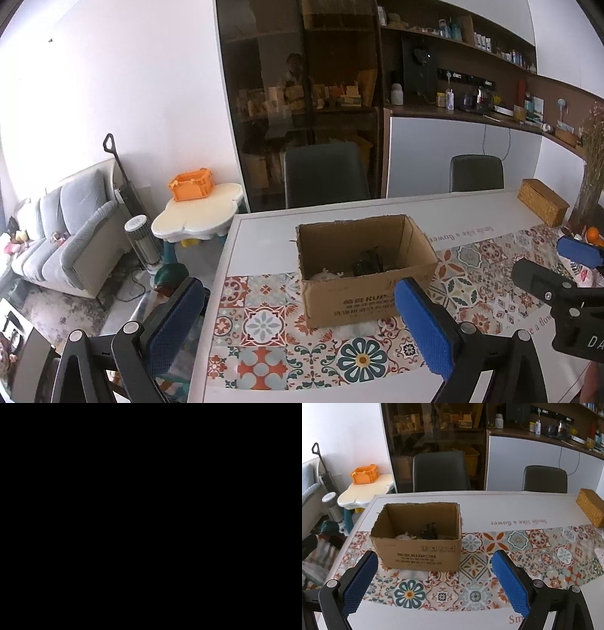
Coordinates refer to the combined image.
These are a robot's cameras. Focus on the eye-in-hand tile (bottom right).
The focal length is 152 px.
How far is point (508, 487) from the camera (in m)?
1.20
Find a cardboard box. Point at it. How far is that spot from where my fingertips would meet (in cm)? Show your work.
Where the fingertips would meet: at (436, 552), depth ≈ 12.9 cm
Cardboard box: at (419, 557), depth ≈ 38.8 cm
Ahead = object depth - fingertip depth = 38.8 - 12.9 = 25.9 cm
Right of the fingertips ≈ -4.2 cm
Down from the fingertips ≈ 8.9 cm
Distance = sqrt(ahead^2 + right^2 + down^2) = sqrt(25.9^2 + (-4.2)^2 + 8.9^2) = 27.7 cm
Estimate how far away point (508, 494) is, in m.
0.74
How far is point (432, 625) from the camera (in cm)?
30.1
